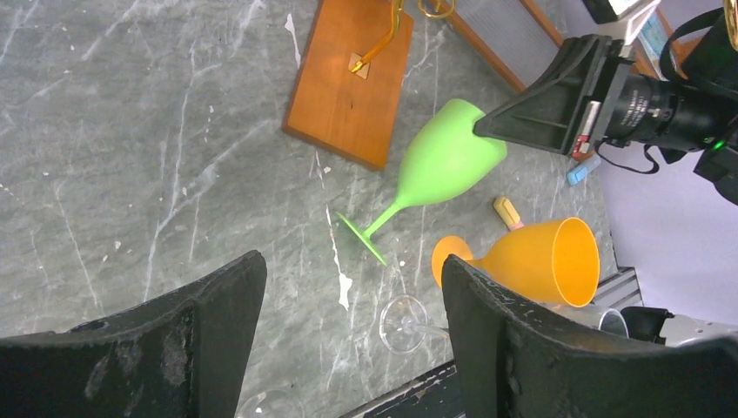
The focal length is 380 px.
For the spot at (453, 316) and the spot at (79, 198), whose distance to the camera is larger? The spot at (79, 198)
What's the camera depth reading for the spot at (82, 151)? 11.5 in
Estimate the depth separation of the spot at (507, 108) relative to the spot at (456, 340). 8.4 in
What's the camera's distance to the spot at (204, 176)? 13.4 in
At what distance from the camera does the spot at (109, 232) appear? 11.7 in
Kindly provide the distance between the spot at (82, 151) and the spot at (507, 108). 14.0 in
